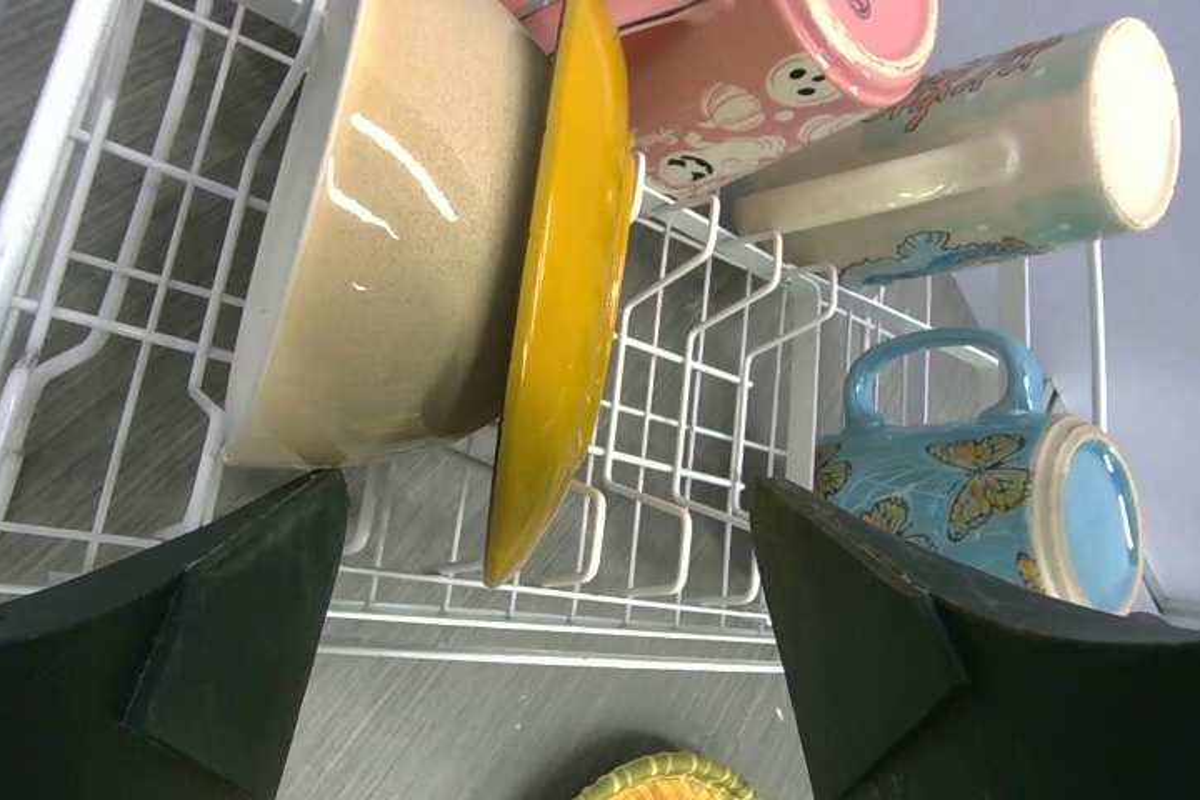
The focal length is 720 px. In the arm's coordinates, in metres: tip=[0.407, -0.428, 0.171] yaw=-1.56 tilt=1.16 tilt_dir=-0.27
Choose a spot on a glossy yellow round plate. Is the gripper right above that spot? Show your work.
Glossy yellow round plate: pixel (562, 284)
Spot straight below the gripper: (542, 490)
Error right in the picture ≈ -0.015 m, ignoring height (the point only appears right of the landing spot because of the viewpoint)
Error up in the picture ≈ 0.031 m
Picture right, in the arm's axes = (cos(yaw), sin(yaw)) = (cos(-1.56), sin(-1.56)) = (0.011, -1.000)
Picture up, in the arm's axes = (-sin(yaw), cos(yaw)) = (1.000, 0.011)
Move = error right × picture right + error up × picture up = -0.015 × (0.011, -1.000) + 0.031 × (1.000, 0.011) = (0.031, 0.015) m
New position = tip + move = (0.407, -0.428) + (0.031, 0.015) = (0.438, -0.413) m
Length of the move = √(0.031² + 0.015²) = 0.034 m
Lined up (within 0.02 m)? 0.034 ≥ 0.02, so no
